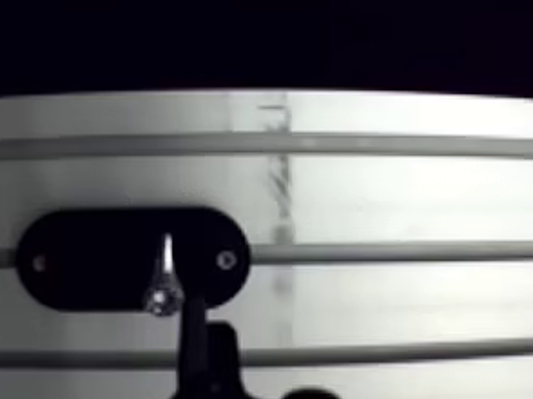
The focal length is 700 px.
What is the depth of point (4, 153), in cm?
30.9
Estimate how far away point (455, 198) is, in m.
0.31
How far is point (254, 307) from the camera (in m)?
0.32
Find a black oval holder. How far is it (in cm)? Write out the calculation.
Location: (87, 253)
Edges: (17, 259), (249, 259)
Apparent span = 249 - 17 = 232 px
Real span ≈ 10.3 cm
Depth = focal length * real span / apparent span = 700 * 10.3 / 232 = 31.1 cm
